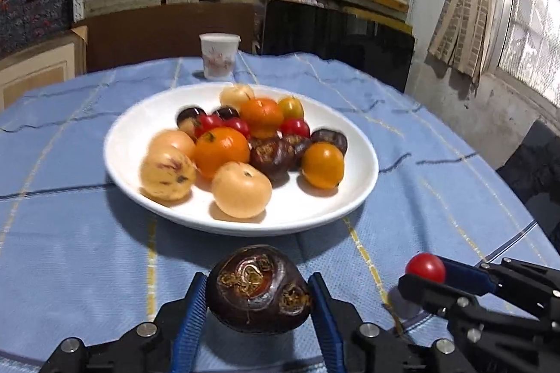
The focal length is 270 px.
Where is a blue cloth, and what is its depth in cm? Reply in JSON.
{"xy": [45, 254], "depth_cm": 15.6}
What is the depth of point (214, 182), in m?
0.175
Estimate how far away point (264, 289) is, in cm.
10.5
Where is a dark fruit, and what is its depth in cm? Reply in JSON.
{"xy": [258, 291], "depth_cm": 10.4}
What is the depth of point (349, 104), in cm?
42.6
